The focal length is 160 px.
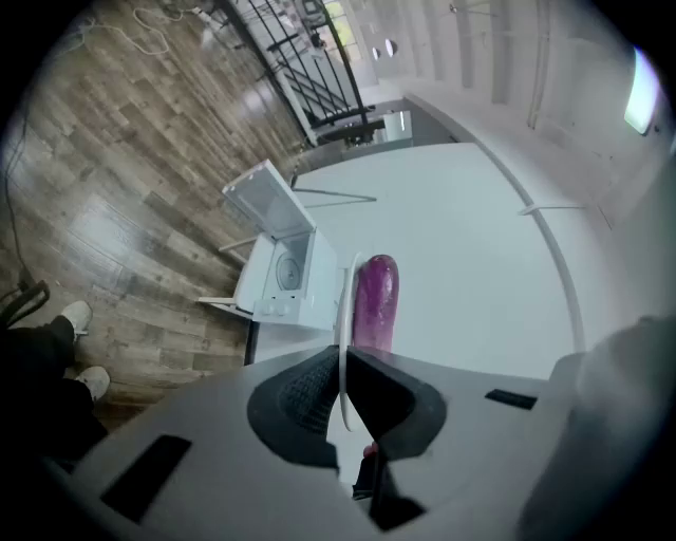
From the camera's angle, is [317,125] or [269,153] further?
[317,125]

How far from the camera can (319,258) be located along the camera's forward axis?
709 mm

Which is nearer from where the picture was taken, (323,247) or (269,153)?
(323,247)

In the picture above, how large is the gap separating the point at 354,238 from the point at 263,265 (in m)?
0.593

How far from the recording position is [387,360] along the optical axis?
7.8cm

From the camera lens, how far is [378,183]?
3.961ft

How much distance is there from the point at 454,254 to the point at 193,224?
1.490 m

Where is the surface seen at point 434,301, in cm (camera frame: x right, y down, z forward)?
(47.4, 16.1, 72.0)

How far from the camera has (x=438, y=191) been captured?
0.989m

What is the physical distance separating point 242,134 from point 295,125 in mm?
1285

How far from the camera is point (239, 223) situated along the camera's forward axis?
102.6 cm

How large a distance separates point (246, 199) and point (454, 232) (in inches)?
43.21

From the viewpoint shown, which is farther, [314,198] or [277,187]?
[314,198]

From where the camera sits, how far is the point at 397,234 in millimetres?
948

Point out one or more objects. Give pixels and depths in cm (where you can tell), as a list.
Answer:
- microwave (283,269): 78.2 cm
- eggplant (374,302)

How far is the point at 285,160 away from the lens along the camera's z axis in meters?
1.625

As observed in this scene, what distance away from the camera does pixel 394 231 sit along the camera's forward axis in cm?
96.1

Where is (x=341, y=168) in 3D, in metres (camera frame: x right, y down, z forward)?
(0.021, -1.038, 1.476)
